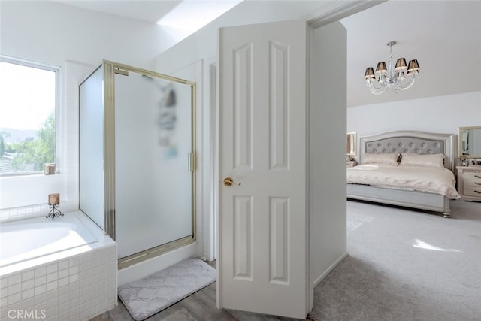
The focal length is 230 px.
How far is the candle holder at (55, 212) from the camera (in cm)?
223.6
